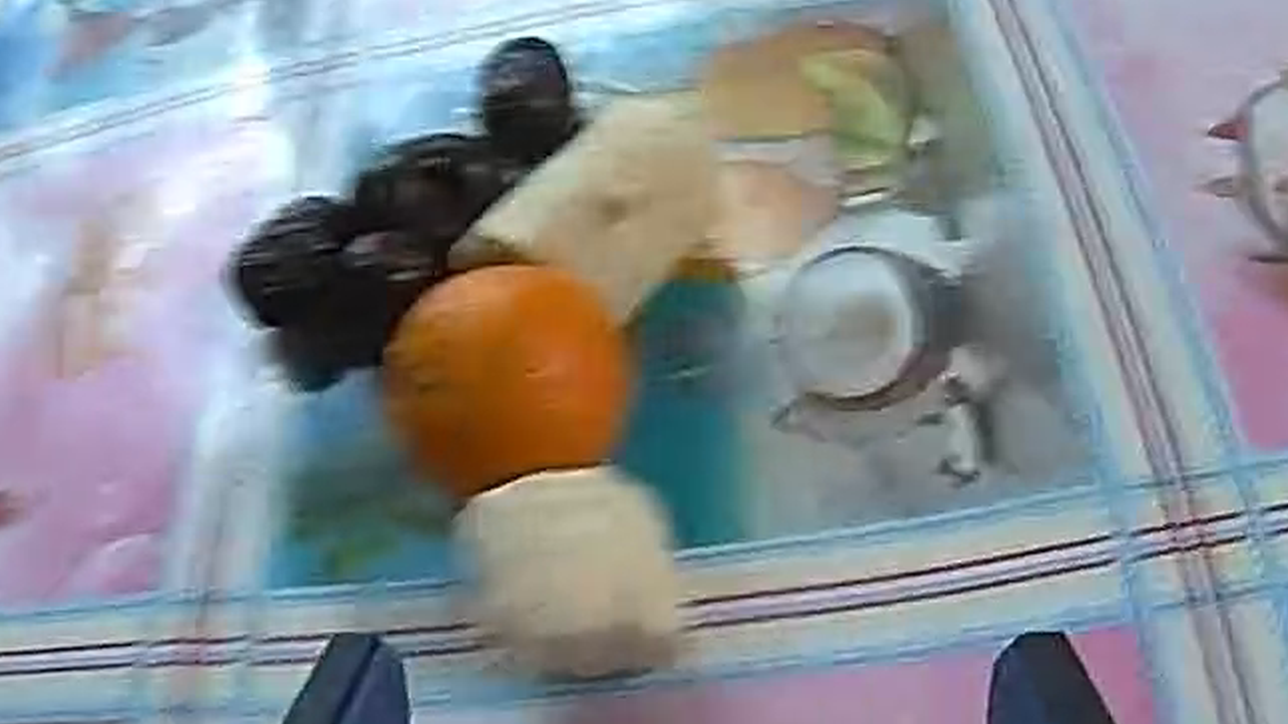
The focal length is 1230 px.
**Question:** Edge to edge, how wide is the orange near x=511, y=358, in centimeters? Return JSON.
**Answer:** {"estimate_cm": 4}

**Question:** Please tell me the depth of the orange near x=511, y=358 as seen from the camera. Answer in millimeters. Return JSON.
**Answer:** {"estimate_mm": 165}

